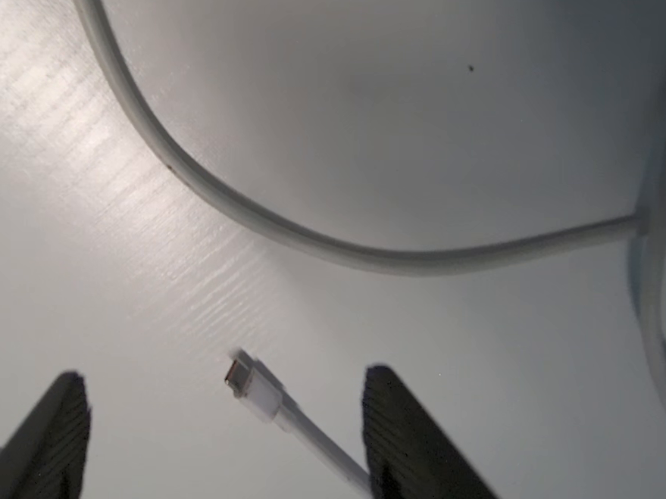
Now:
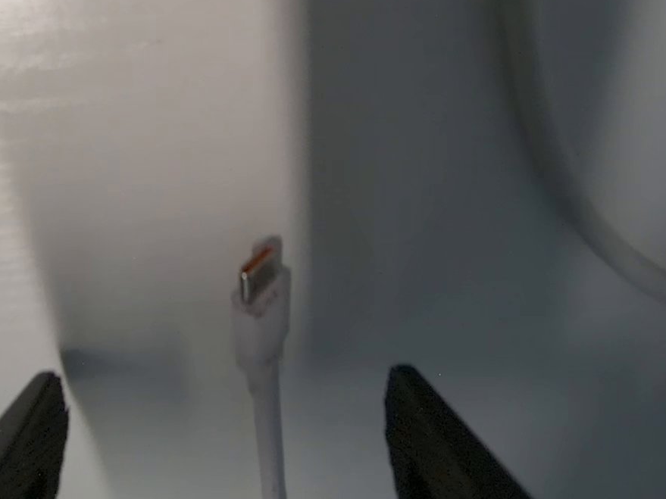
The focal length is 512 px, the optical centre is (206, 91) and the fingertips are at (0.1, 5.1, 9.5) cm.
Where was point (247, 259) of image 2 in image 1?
[228, 370]
